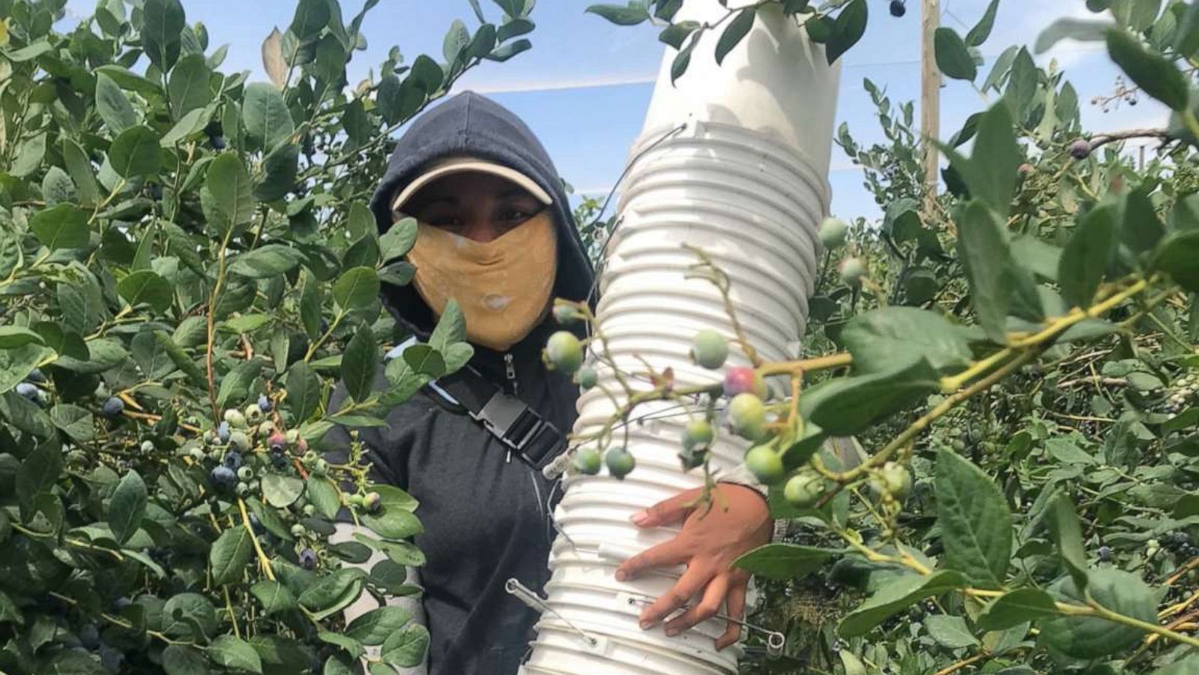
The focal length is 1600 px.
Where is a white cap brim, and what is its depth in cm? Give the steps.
Pixel: (464, 168)
Edges: (396, 193), (547, 193)
Apparent span = 547 - 396 = 151 px
True span ≈ 15.8 cm
Depth = focal length × true span / apparent span = 1600 × 15.8 / 151 = 167.4 cm
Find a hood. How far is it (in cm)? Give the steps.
Pixel: (491, 144)
Edges: (423, 113), (567, 298)
Apparent span = √((567 - 423)² + (298 - 113)²) = 234 px
True span ≈ 25.2 cm
Depth = focal length × true span / apparent span = 1600 × 25.2 / 234 = 172.3 cm
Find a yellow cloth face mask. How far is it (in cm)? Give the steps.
Pixel: (489, 277)
Edges: (417, 273), (553, 283)
Apparent span = √((553 - 417)² + (283 - 273)²) = 136 px
True span ≈ 14.5 cm
Depth = focal length × true span / apparent span = 1600 × 14.5 / 136 = 170.6 cm
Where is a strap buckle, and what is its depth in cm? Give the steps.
Pixel: (519, 429)
Edges: (485, 403), (553, 454)
Apparent span = √((553 - 485)² + (454 - 403)²) = 85 px
True span ≈ 9.1 cm
Depth = focal length × true span / apparent span = 1600 × 9.1 / 85 = 171.3 cm
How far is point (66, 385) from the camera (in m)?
1.162
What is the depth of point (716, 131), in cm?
122.4
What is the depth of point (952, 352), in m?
0.859
